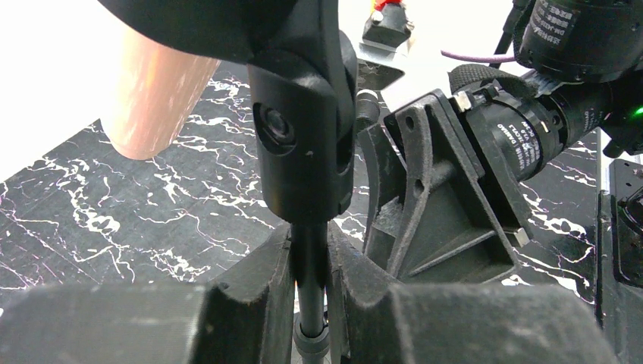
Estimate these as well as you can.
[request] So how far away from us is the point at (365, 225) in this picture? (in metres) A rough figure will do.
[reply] around 0.39 m
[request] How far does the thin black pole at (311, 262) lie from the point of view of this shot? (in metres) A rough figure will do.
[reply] around 0.11 m
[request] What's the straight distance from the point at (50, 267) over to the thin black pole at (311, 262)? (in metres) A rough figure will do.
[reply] around 0.39 m
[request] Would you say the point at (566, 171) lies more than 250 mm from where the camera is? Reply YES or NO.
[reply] YES
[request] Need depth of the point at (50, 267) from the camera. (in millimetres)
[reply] around 358 mm
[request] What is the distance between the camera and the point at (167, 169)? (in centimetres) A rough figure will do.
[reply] around 45 cm
